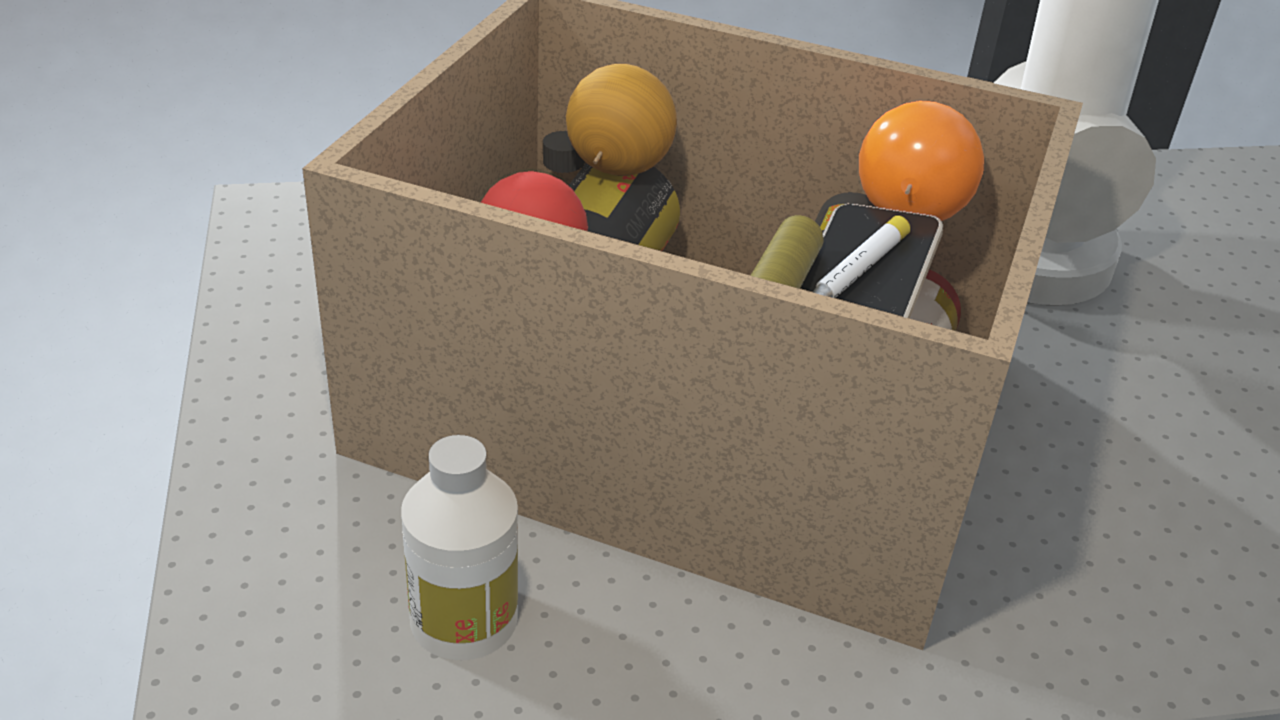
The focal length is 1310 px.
Am I right that the bottle at (461, 553) is closer to the camera than the cap at (560, 153), or not?
Answer:
Yes.
Estimate how far from the lens the marker at (863, 257) is.
Answer:
80.5 centimeters.
Which is the more faraway one, the spot at (139, 393) or the spot at (107, 48)?
Answer:
The spot at (107, 48).
How far does the camera sit from the spot at (564, 357)?
Answer:
74.7 centimeters.
